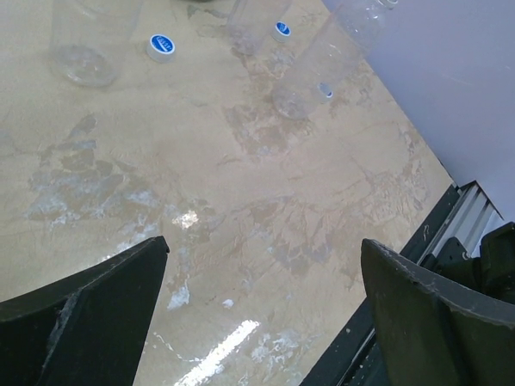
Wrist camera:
If we keep only the pixel columns to the left of the blue-topped white screw cap at column 161, row 47's center, is the bottle at column 347, row 36's center kept? no
Which way should the camera pan to push the blue-topped white screw cap at column 161, row 47 out of the frame as quickly as possible: left or right? right
